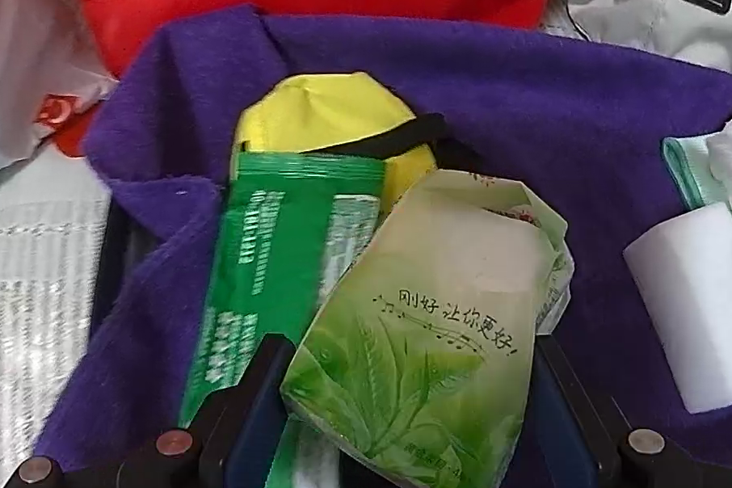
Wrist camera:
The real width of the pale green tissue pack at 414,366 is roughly 0.049 meters.
